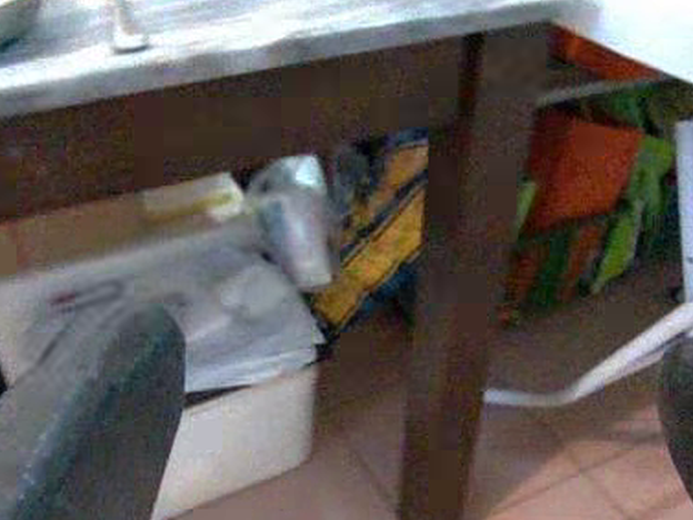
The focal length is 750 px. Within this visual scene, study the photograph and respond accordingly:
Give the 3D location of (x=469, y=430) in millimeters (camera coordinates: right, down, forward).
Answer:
(140, 195, 838)

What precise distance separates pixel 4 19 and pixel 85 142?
0.08m

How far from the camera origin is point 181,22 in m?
0.45

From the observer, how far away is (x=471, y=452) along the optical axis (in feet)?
2.84

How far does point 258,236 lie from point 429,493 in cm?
41.7

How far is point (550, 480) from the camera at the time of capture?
3.374 feet

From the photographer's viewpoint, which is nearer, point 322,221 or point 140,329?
point 140,329

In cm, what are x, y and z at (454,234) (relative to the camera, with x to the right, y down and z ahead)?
(9.5, -2.2, 65.3)

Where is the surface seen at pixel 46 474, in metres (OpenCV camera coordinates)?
(-0.025, 0.018, 0.063)

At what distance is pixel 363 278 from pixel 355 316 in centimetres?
9.9

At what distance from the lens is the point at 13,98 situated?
38.4 cm

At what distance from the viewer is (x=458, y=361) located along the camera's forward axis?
75.6 centimetres

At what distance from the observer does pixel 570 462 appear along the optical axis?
3.462 feet

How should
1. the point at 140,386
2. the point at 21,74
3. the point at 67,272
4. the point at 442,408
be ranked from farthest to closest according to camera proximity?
the point at 67,272 → the point at 442,408 → the point at 21,74 → the point at 140,386

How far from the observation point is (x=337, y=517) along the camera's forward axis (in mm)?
984

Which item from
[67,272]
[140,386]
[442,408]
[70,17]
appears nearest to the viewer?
[140,386]

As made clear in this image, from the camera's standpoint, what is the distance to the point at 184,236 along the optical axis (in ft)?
3.30

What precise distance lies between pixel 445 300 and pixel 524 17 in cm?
28.3

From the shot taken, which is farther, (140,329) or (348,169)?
(348,169)

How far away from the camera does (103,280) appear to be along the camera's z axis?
37.84 inches

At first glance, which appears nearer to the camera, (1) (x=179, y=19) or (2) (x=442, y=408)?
(1) (x=179, y=19)

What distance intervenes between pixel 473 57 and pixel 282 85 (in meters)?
0.15
